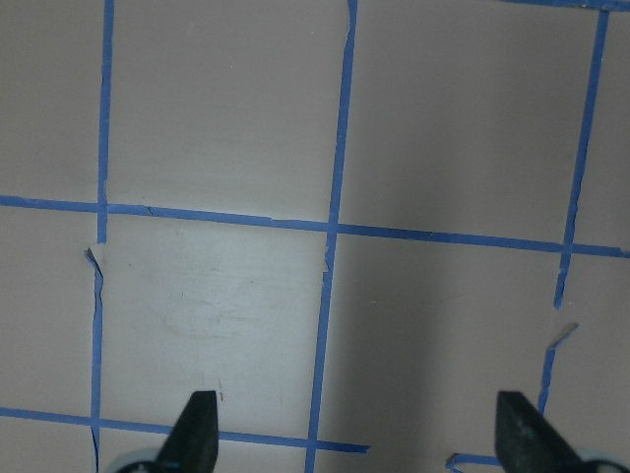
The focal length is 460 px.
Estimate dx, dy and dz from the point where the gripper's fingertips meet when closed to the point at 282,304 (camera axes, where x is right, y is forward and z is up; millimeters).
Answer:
(-50, 319, -12)

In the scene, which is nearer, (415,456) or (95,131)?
(95,131)

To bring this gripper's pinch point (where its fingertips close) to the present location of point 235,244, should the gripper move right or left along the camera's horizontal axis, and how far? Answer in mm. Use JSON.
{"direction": "left", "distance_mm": 97}

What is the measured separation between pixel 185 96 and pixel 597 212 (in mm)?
429

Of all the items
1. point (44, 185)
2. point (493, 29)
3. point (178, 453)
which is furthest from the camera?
point (44, 185)

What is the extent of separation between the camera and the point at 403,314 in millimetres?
477

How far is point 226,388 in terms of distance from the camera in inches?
19.39

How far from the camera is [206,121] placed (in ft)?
1.50

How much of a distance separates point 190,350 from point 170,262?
97 mm

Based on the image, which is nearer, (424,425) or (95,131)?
(95,131)

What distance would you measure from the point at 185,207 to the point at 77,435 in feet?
0.93

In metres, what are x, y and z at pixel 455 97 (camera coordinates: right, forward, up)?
(0.135, 0.449, 0.139)

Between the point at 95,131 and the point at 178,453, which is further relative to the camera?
the point at 95,131

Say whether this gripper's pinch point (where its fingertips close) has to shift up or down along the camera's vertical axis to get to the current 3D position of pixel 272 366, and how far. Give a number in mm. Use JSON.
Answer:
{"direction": "down", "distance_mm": 79}

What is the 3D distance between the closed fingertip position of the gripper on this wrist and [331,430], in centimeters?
36.7

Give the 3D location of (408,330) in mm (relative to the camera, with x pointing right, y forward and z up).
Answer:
(95, 479, -97)

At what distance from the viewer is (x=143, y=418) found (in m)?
0.50

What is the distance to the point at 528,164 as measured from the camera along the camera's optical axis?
0.46 m

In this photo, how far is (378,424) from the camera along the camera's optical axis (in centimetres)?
49.3

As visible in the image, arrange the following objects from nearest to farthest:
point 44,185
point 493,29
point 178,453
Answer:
1. point 178,453
2. point 493,29
3. point 44,185

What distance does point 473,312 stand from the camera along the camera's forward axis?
1.559 feet

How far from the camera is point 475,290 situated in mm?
472

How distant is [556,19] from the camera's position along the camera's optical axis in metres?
0.44

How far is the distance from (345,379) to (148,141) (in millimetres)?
321

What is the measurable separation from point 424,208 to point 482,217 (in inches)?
2.34

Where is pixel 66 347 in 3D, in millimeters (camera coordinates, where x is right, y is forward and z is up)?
(-271, 491, -117)

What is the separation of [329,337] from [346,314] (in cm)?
3.0
